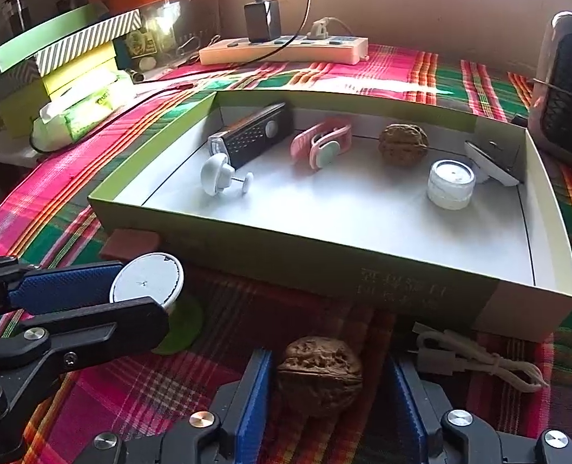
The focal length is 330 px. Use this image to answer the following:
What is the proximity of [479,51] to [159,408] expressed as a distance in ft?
2.064

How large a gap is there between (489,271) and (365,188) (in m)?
0.087

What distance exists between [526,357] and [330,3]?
0.632 metres

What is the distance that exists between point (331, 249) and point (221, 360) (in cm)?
6.5

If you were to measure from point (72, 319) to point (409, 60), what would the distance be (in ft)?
1.591

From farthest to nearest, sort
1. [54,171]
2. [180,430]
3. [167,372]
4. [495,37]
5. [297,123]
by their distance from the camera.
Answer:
[495,37] → [54,171] → [297,123] → [167,372] → [180,430]

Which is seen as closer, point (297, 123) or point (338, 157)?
point (338, 157)

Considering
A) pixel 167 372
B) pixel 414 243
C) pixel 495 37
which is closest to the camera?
pixel 167 372

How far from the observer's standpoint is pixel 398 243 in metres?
0.161

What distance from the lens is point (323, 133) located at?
222 mm

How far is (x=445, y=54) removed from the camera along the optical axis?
0.435 m

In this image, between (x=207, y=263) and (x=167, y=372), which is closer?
(x=167, y=372)

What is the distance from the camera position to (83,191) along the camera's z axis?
251 millimetres

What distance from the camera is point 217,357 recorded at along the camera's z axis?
0.428ft

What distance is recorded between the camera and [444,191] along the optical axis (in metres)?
0.169

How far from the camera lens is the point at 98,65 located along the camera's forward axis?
0.430m

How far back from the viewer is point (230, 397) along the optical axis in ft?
0.283

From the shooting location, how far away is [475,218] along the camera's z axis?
0.167m

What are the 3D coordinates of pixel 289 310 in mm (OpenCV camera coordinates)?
(1, 34, 143)

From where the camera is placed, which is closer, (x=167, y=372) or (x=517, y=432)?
(x=517, y=432)

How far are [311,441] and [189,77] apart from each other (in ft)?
1.581

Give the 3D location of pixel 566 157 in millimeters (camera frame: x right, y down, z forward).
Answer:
(224, -71, 196)

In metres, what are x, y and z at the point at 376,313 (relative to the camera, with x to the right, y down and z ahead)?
(0.038, 0.034, 0.135)
